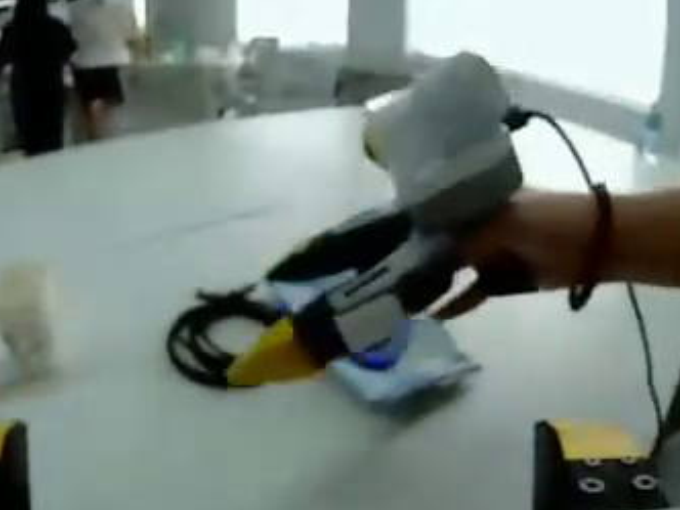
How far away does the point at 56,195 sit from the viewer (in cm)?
63.4

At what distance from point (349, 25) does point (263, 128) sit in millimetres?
2409

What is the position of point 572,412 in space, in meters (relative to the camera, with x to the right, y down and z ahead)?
(0.198, 0.130, 0.310)

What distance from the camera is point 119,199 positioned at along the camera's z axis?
627 millimetres

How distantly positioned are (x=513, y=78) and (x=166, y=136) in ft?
6.545

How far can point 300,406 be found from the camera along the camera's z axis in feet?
1.015

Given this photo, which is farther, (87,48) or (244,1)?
(244,1)

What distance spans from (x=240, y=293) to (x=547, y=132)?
4.666 feet

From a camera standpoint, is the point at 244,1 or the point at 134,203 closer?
the point at 134,203

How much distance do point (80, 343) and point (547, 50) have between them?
249.5 centimetres

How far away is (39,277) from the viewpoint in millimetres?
291

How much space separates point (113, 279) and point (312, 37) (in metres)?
3.521

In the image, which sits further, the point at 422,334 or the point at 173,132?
the point at 173,132

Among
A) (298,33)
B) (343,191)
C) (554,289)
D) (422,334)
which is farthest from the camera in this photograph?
(298,33)

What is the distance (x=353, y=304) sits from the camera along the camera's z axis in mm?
198

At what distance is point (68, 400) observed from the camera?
0.276 metres

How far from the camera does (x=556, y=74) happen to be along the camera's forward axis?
2.031 meters

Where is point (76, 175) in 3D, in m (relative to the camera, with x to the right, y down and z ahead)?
(-0.507, -0.156, 0.723)

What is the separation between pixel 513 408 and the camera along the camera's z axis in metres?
0.316

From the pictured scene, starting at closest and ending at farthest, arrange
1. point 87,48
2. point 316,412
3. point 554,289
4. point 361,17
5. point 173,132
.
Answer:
1. point 554,289
2. point 316,412
3. point 173,132
4. point 87,48
5. point 361,17

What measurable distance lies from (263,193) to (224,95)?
2.486 meters

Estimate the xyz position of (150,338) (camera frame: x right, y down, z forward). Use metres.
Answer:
(-0.166, 0.076, 0.354)

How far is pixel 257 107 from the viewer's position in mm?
2559
